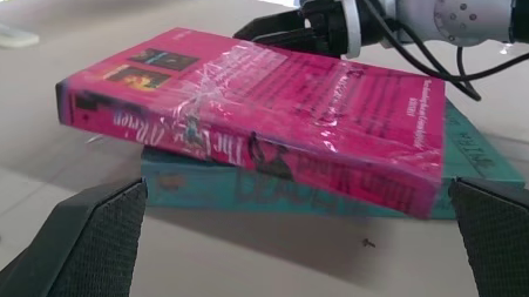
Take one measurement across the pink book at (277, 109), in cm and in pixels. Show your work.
Physical size ~ 21.2 cm
Opposite edges: (98, 62), (442, 152)
Size in the image = sqrt((442 - 98)**2 + (152 - 62)**2) = 356 px
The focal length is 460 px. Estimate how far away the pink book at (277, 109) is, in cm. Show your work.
Distance from the camera = focal length * physical size / size in the image = 460 * 21.2 / 356 = 27.4 cm
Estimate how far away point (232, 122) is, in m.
0.24
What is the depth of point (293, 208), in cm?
28.5
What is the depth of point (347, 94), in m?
0.30
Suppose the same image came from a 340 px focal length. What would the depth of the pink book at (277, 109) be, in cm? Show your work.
Distance from the camera = focal length * physical size / size in the image = 340 * 21.2 / 356 = 20.2 cm
